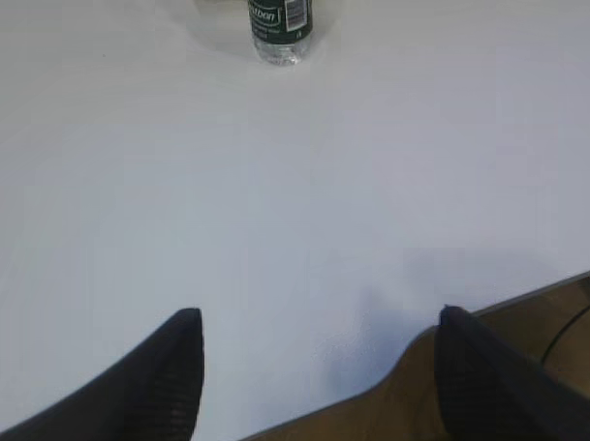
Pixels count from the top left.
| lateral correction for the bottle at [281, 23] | Left |
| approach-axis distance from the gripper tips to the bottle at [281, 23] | 0.358 m |
